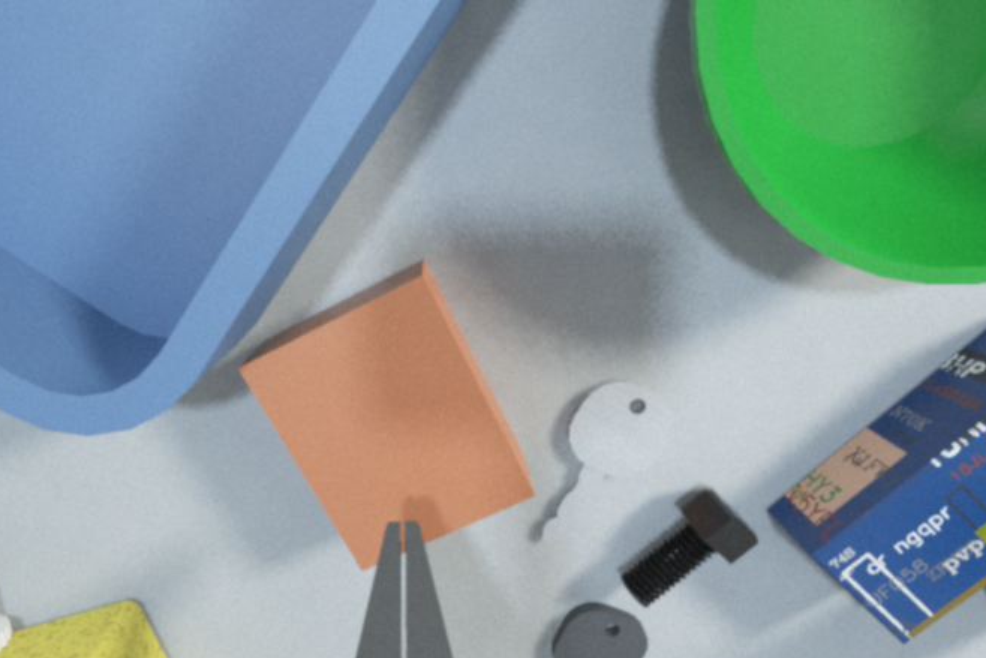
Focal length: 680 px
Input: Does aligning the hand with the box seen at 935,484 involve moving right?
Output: yep
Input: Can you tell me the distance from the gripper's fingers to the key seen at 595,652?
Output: 8.4 centimetres
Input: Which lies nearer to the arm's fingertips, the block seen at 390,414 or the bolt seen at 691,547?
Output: the block
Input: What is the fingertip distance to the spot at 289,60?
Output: 9.7 centimetres
